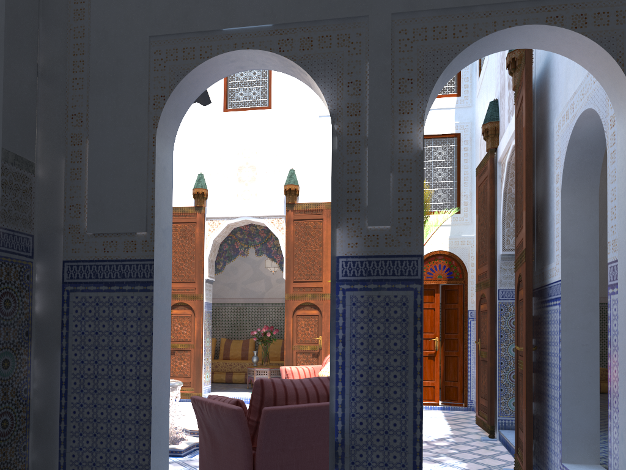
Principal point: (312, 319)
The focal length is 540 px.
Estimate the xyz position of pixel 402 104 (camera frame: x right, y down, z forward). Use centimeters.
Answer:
(33, -78, 195)

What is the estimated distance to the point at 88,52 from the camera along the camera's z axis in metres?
2.18

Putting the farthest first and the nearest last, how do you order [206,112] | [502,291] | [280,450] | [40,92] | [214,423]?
1. [206,112]
2. [502,291]
3. [214,423]
4. [280,450]
5. [40,92]

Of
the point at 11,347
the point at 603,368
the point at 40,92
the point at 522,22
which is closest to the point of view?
the point at 522,22

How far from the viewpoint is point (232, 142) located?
6.93 m

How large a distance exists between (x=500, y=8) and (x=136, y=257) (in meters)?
1.63

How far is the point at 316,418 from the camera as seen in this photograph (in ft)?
9.04

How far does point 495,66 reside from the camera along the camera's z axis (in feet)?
15.9

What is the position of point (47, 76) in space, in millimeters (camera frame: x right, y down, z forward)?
(-1101, -1008, 2224)

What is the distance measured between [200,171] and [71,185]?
5039 millimetres

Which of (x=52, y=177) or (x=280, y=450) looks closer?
(x=52, y=177)

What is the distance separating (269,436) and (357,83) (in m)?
1.62

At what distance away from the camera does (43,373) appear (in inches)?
86.3

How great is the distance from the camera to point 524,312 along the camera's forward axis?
9.93 feet

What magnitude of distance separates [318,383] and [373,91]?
1.51m

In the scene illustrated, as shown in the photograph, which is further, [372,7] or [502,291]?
[502,291]

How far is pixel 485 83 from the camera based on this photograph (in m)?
5.52

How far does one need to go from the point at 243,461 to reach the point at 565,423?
64.6 inches

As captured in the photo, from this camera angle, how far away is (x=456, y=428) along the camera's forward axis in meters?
5.12

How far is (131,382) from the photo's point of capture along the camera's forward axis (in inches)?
83.0

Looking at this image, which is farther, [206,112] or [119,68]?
[206,112]

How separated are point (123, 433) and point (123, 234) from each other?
786 mm

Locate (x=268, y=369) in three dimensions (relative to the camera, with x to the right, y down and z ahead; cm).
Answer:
(-63, 70, 756)
